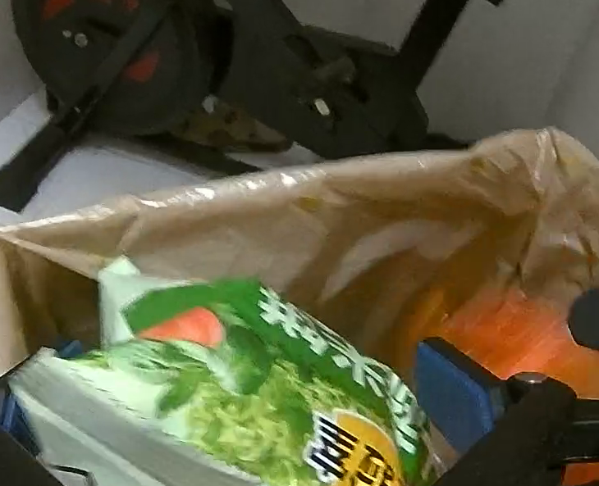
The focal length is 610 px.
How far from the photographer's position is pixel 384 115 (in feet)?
3.37

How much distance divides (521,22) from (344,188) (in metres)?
1.00

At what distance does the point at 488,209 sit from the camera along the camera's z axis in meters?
0.27

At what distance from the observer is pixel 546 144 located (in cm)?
26.7

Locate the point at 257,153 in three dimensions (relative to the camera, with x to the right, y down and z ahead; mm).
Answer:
(-90, -192, 1305)

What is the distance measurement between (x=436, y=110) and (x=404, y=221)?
41.54 inches

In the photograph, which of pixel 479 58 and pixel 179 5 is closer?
pixel 179 5

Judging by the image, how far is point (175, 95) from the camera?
109.4cm

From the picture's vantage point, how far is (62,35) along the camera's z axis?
1.09 m

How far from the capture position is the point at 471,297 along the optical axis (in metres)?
0.29

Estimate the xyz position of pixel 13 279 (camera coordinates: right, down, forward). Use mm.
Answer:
(-91, 13, 181)

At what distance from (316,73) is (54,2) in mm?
543

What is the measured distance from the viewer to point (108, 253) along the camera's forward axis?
20.2 cm

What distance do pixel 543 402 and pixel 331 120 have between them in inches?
37.49

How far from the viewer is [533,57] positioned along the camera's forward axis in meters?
1.09

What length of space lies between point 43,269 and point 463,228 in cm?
17.7

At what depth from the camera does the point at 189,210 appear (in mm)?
212

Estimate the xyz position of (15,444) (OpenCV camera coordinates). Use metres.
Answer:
(-0.039, 0.029, 0.076)
